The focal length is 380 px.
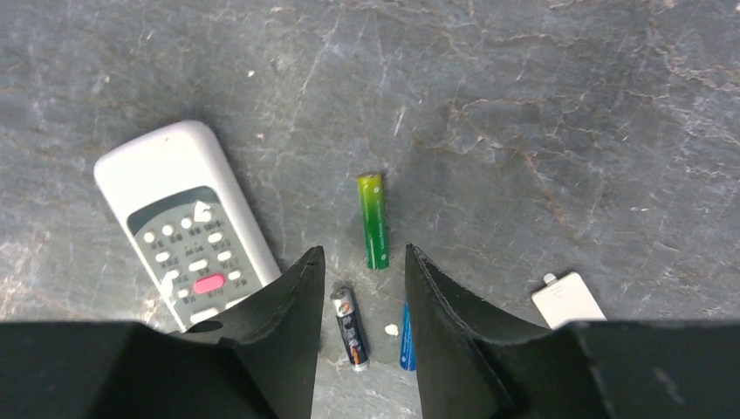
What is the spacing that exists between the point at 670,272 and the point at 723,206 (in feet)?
0.12

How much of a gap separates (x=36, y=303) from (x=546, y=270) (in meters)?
0.26

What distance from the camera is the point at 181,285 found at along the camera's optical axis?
170 millimetres

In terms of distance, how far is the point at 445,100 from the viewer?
0.16m

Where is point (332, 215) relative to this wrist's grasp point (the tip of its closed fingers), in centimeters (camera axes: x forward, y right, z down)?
(2.5, -1.5, -1.5)

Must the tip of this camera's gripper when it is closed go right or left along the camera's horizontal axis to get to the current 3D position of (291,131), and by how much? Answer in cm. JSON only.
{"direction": "left", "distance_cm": 3.2}

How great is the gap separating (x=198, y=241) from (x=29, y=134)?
95 mm

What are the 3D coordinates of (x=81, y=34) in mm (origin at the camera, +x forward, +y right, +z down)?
(157, -121, -74)

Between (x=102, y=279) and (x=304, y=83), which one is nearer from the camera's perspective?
(x=304, y=83)

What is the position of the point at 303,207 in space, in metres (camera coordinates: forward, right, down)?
(0.174, -0.030, -0.001)

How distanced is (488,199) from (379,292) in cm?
6.8

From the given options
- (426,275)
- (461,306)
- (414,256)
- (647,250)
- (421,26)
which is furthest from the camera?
(647,250)

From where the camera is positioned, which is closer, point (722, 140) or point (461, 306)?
point (461, 306)

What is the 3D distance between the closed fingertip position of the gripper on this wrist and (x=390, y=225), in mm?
29

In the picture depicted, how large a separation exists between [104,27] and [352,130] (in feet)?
0.37

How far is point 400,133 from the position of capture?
0.16 m

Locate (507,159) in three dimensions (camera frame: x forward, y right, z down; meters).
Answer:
(0.163, 0.060, -0.022)

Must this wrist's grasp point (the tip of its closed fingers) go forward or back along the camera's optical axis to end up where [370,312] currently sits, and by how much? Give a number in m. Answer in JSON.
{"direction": "forward", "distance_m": 0.038}

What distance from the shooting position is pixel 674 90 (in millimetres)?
151

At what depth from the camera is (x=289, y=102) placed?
0.528 ft

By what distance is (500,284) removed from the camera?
0.589 feet

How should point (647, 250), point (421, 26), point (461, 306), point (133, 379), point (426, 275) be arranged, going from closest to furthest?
point (133, 379) < point (461, 306) < point (426, 275) < point (421, 26) < point (647, 250)

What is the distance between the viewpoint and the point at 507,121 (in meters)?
0.16

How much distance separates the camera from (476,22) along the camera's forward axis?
14.8 cm

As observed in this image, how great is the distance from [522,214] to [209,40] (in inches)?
6.06

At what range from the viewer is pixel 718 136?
156 mm

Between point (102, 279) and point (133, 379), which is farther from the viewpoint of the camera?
point (102, 279)
